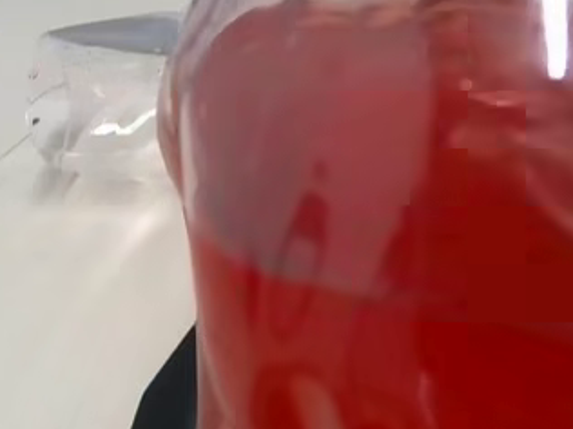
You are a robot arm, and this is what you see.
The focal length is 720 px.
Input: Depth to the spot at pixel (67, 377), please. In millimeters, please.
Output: 223 mm
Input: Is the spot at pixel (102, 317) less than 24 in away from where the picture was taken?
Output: yes
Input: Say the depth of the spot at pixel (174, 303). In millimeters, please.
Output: 244 mm
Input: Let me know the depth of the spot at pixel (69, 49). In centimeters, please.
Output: 29.0 cm
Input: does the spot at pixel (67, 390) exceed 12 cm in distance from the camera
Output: yes
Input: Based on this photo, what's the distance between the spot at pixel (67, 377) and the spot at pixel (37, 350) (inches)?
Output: 0.7 in
